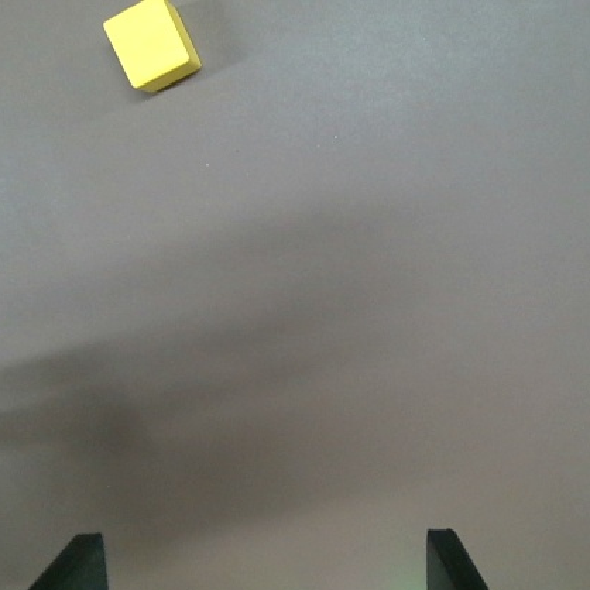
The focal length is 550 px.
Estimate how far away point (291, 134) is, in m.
0.466
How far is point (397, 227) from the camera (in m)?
0.490
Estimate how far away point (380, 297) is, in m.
0.513
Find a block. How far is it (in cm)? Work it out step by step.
Location: (150, 38)
Opposite edges: (120, 60), (185, 29)
Size in the image = √((185 - 120)² + (60 - 29)²) = 72 px
Actual size ≈ 5.5 cm
Depth = focal length · actual size / size in the image = 550 · 5.5 / 72 = 42.0 cm
